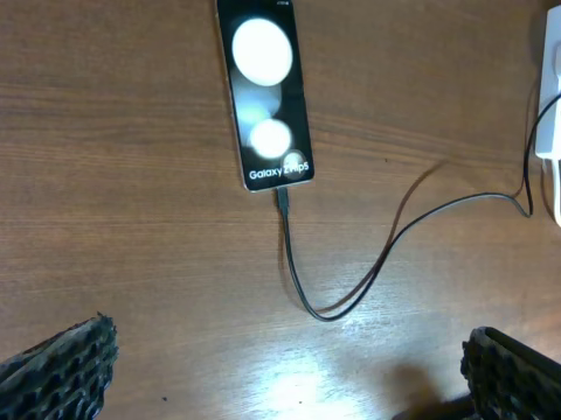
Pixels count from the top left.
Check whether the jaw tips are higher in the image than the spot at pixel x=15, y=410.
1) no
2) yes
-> 2
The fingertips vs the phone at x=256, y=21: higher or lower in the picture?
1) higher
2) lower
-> 2
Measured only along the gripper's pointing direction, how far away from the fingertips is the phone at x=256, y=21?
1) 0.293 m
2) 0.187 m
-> 1
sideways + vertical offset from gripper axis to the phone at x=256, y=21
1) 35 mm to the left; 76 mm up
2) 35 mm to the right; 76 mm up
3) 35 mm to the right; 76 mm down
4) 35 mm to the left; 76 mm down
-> 1
